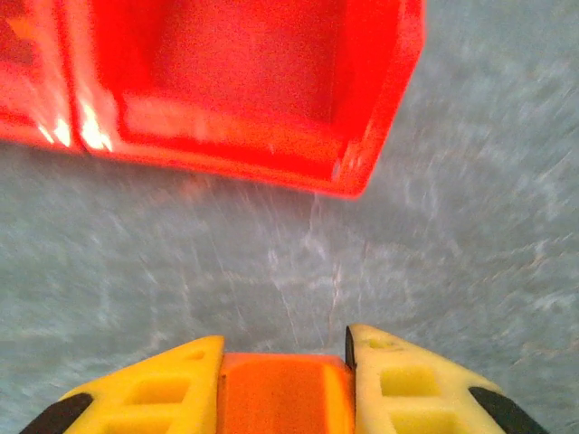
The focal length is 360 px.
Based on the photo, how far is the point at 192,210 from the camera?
0.572 feet

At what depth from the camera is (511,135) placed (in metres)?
0.221

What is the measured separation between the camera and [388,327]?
177mm

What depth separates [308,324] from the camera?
0.561 ft

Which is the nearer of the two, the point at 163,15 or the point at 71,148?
the point at 71,148

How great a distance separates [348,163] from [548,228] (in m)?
0.145

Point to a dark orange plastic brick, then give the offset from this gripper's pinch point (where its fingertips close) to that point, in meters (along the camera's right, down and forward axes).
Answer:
[283, 393], offset (-0.002, 0.004, -0.015)

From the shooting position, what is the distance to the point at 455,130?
0.702 feet

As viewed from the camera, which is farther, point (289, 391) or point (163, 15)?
point (163, 15)

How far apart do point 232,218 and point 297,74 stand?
9.1 cm

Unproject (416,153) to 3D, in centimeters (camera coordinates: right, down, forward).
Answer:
(7.6, -3.7, 20.5)

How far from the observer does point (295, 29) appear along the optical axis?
0.208 metres

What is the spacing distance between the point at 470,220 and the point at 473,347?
6.9 centimetres

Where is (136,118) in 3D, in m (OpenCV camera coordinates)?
(-0.058, -0.039, 0.139)

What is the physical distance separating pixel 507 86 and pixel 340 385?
235mm

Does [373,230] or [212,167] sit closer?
[212,167]

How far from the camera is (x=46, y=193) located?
164 mm

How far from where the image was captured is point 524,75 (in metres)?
0.235
